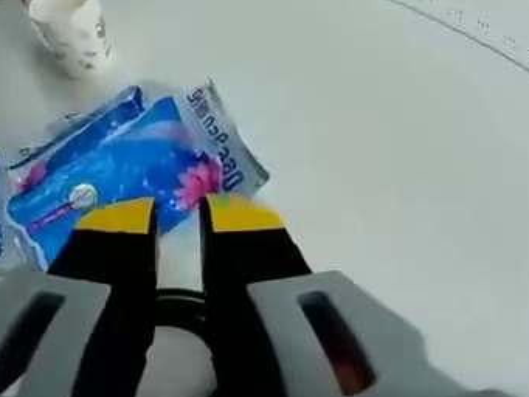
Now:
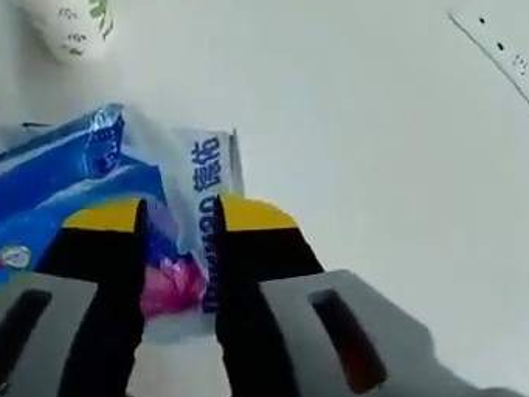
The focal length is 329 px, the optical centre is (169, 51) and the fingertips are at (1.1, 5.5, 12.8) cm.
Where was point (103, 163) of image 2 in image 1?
[132, 115]
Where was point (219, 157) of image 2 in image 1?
[207, 94]
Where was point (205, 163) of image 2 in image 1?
[198, 103]
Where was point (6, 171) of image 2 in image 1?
[62, 145]
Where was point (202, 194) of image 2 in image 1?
[202, 117]
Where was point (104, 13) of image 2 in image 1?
[105, 37]
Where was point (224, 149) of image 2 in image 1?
[207, 95]
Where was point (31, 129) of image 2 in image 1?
[72, 118]
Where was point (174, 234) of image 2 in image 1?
[191, 145]
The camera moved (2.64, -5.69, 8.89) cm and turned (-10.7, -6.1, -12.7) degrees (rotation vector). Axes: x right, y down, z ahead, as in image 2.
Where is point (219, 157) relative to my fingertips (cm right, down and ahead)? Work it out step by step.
In image 1: (207, 94)
Lens distortion: small
With the camera's turn undone = (207, 94) rotated by (10.7, 6.1, 12.7) degrees = (239, 44)
Shift in y = 44 − 157 = -113 px
Pixels from centre = 44 − 51 = -7 px
Depth = (focal length × move down − pixels from centre × move ahead) ÷ shift = (329 × (-5.69) − (-7) × 8.89) ÷ (-113) = (-1872.01 − (-62.23)) ÷ (-113) = -1809.78 ÷ (-113) = 16.0 cm
Right of the camera ≈ 2.6 cm
Down from the camera ≈ 5.4 cm
From the fingertips = (right, down, depth) − fingertips = (2.6, 5.4, 16.0) − (1.1, 5.5, 12.8) = (1.5, -0.1, 3.2) cm
Between the fingers? no
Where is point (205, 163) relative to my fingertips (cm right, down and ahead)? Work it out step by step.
In image 1: (198, 103)
Lens distortion: small
With the camera's turn undone = (198, 103) rotated by (10.7, 6.1, 12.7) degrees = (227, 51)
Shift in y = 51 − 163 = -112 px
Pixels from centre = 51 − 51 = 0 px
Depth = (focal length × move down − pixels from centre × move ahead) ÷ shift = (329 × (-5.69) − 0 × 8.89) ÷ (-112) = (-1872.01 − 0) ÷ (-112) = -1872.01 ÷ (-112) = 16.7 cm
Right of the camera ≈ 1.9 cm
Down from the camera ≈ 6.0 cm
From the fingertips = (right, down, depth) − fingertips = (1.9, 6.0, 16.7) − (1.1, 5.5, 12.8) = (0.8, 0.5, 3.9) cm
Between the fingers? no
